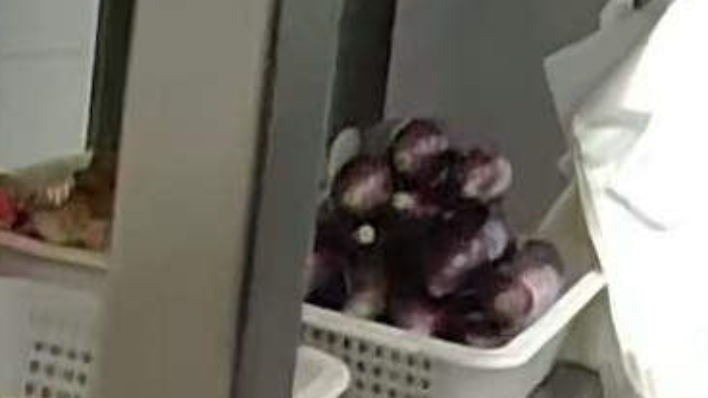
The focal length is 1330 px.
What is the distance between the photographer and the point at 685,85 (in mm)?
986

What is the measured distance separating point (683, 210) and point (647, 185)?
0.038 meters

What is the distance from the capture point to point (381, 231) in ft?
2.662

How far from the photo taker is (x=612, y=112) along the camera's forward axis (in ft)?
3.173

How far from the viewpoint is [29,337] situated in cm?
74.2

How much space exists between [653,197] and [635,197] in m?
0.012

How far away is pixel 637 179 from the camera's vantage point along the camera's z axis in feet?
3.165

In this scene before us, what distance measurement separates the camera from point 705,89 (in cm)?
99.8

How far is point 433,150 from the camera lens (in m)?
0.816

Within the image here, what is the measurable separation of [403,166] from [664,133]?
0.261 meters

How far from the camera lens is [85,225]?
3.012 ft

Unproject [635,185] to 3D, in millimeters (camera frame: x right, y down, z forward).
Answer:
(201, -10, 964)

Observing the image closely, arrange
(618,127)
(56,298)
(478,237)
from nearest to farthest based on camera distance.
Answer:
(56,298) < (478,237) < (618,127)

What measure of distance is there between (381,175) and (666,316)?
301mm

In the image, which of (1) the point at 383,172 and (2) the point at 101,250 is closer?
(1) the point at 383,172

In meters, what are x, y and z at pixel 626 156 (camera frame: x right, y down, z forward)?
(0.195, -0.031, 0.967)

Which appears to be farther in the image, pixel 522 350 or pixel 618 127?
pixel 618 127

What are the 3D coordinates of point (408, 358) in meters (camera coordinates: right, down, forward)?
(0.031, 0.092, 0.778)

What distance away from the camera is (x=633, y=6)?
1.039 m

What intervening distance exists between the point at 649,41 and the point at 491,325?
11.28 inches

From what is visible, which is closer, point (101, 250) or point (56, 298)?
point (56, 298)

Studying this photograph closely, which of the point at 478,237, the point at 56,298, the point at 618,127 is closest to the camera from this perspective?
the point at 56,298

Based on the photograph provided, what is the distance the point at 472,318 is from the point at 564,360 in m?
0.234
